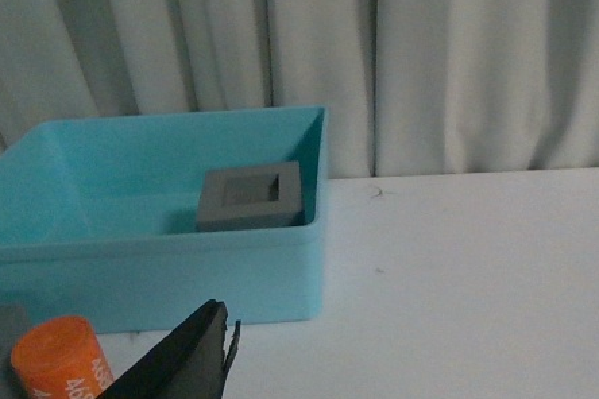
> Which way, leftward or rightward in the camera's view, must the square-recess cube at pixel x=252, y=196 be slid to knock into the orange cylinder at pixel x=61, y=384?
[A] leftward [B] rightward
[A]
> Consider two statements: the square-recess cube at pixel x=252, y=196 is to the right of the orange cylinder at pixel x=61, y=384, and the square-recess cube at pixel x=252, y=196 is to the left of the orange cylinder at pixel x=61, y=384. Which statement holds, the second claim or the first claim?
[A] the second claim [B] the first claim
[B]
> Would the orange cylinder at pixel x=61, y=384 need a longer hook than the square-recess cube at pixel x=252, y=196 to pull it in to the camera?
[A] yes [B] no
[B]
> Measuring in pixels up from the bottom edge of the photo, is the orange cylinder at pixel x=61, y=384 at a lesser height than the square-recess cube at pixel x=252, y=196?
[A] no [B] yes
[B]
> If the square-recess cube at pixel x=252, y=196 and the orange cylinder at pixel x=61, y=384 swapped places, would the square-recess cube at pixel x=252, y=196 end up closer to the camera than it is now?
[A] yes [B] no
[A]
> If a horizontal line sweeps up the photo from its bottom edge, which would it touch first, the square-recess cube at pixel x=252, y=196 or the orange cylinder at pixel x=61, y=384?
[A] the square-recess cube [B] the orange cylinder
[B]
